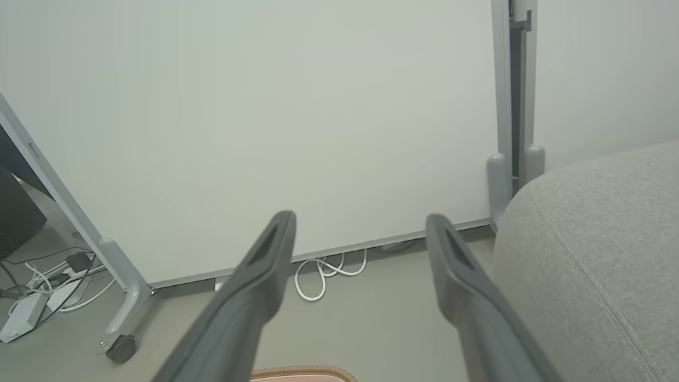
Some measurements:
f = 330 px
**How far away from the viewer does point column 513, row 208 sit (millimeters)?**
About 413 millimeters.

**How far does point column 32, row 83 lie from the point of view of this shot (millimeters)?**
About 667 millimeters.

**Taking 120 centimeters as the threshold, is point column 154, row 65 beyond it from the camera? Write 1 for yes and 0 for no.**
0

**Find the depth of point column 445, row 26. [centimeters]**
About 57.2 centimeters.

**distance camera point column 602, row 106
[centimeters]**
About 61.4 centimeters.

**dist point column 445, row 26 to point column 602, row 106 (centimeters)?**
About 36.0 centimeters.

